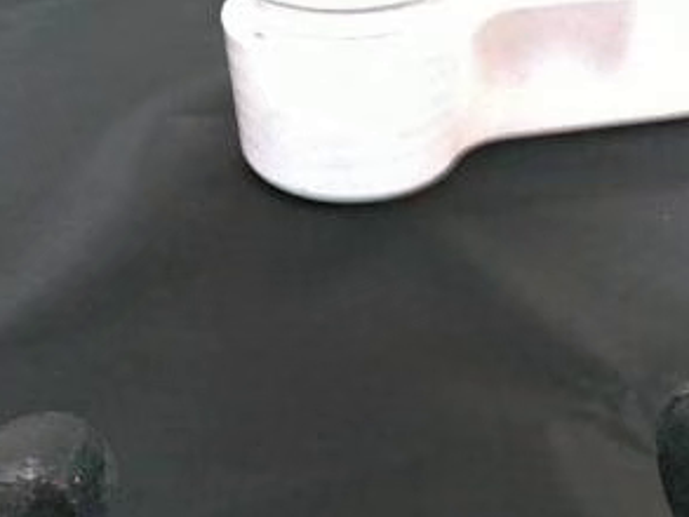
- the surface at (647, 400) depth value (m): 0.18
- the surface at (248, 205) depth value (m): 0.23
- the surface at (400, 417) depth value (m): 0.18
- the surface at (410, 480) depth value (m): 0.17
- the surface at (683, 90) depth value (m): 0.24
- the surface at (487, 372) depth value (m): 0.19
